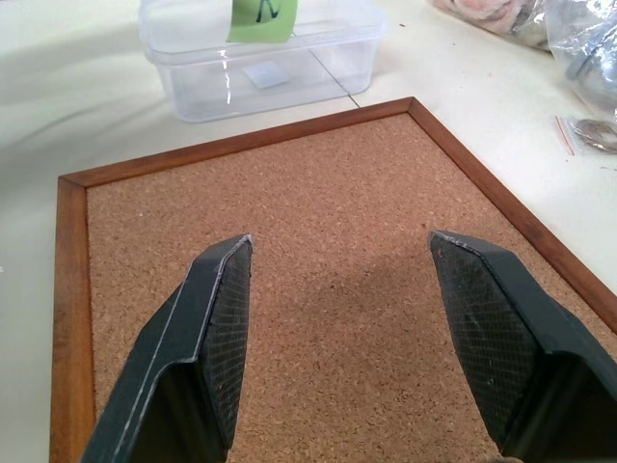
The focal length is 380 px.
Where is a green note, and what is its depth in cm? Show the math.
Position in the image: (266, 21)
Edges: (231, 21), (294, 21)
Apparent span = 294 - 231 = 63 px
Actual span ≈ 4.7 cm
Depth = focal length * actual span / apparent span = 380 * 4.7 / 63 = 28.3 cm
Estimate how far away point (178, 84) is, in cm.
29.6
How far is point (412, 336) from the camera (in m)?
0.196
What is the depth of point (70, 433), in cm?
16.4
